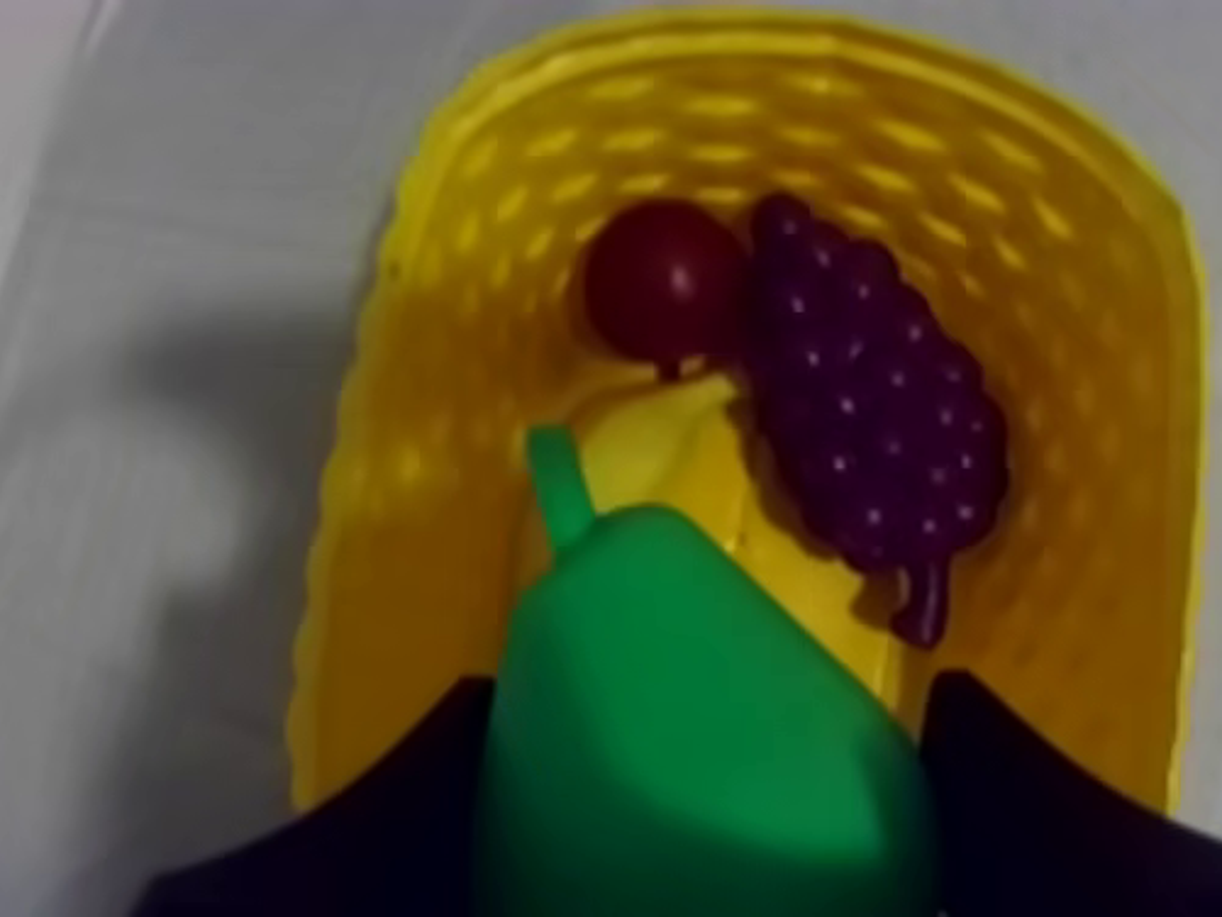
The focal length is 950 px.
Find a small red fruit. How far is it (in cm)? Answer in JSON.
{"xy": [667, 279], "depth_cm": 27.4}
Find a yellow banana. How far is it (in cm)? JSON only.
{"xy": [667, 452], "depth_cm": 28.4}
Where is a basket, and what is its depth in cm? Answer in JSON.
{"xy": [1140, 318], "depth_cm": 21.5}
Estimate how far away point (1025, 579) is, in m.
0.256
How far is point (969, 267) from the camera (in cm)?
26.6
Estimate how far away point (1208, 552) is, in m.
0.295
